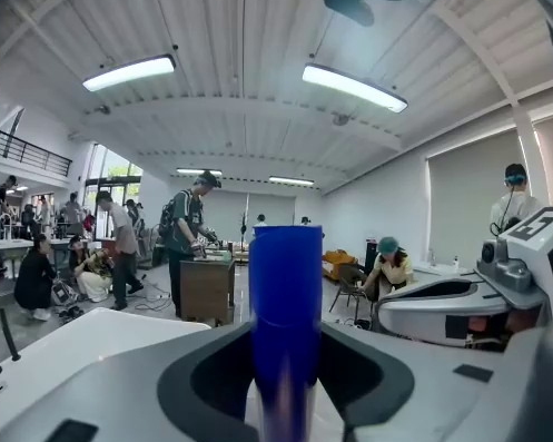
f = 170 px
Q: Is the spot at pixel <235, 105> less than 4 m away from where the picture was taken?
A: Yes.
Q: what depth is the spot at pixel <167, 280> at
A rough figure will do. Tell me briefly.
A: I'd say 3.0 m.
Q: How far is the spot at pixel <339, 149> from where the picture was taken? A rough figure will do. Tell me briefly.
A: Close to 3.4 m.
